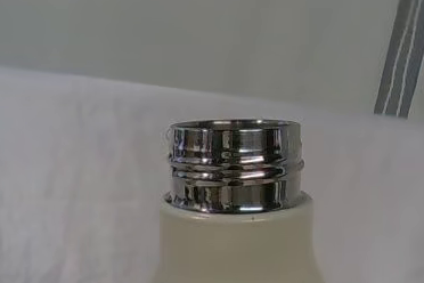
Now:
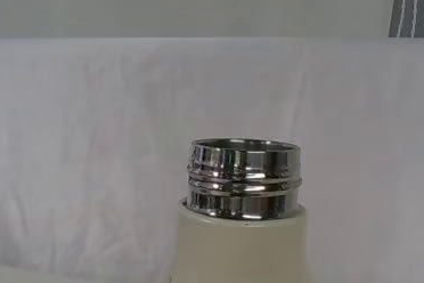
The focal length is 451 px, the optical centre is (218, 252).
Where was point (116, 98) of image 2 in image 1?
[106, 139]
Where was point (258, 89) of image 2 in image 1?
hidden
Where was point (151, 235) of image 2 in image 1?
[127, 276]
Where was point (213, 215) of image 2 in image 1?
moved
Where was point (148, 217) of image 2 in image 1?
[127, 258]
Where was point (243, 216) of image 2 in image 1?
moved
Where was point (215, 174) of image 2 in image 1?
moved
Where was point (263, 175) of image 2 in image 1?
moved
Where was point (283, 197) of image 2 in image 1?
moved
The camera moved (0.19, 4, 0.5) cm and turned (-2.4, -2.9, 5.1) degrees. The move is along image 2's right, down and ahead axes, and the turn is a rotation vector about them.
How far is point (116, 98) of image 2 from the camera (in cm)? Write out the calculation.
Match in image 1: (106, 139)
Lens distortion: small
Corrected for the turn = (106, 139) rotated by (2.4, 2.9, -5.1) degrees = (118, 130)
Shift in y = 130 - 98 = 32 px
Pixels from centre = 130 - 252 = -122 px
Depth = (focal length * move down - pixels from centre * move ahead) / shift = (451 * 4 - (-122) * 0.5) / 32 = (1804 - (-61)) / 32 = 1865 / 32 = 58.3 cm
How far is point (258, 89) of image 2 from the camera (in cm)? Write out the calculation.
Match in image 1: hidden, so can't triangulate
Estimated depth ~ 52.2 cm
